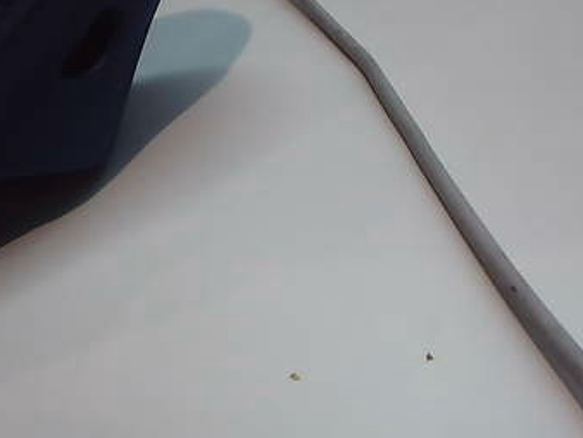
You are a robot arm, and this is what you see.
<question>Depth of point (54, 373) minus depth of point (266, 437)? Tell me briefly.</question>
<answer>It's 4.6 cm farther away.</answer>
<question>What's the camera depth reading for point (71, 142)? Tell me briefly.</question>
<answer>It's about 33.7 cm away.</answer>
<question>At what distance from the camera does point (299, 202) appear? Tell me briefly.</question>
<answer>About 30.9 cm.</answer>
